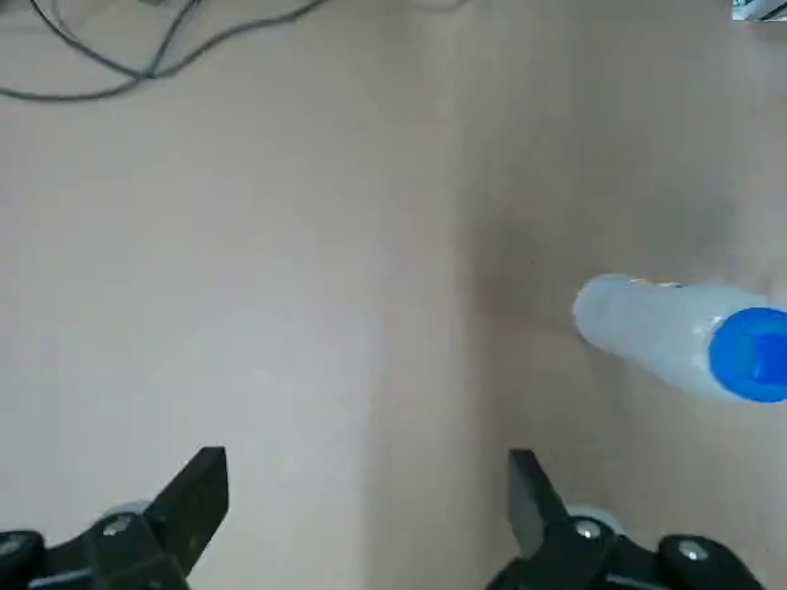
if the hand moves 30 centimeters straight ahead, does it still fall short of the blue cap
no

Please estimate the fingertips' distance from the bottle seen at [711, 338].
The Euclidean distance from the gripper fingertips to the bottle seen at [711, 338] is 27.8 centimeters.

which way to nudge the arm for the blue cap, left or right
Horizontally, the blue cap is offset from the gripper to the right.

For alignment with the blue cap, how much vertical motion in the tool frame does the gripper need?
In the gripper frame, the blue cap's up/down displacement from the approach line is 0.1 centimeters up.

